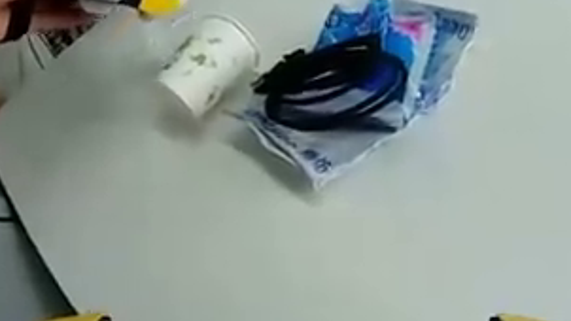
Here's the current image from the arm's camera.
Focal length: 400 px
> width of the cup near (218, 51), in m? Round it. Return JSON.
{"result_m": 0.06}
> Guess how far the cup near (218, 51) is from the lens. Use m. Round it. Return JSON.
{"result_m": 0.32}
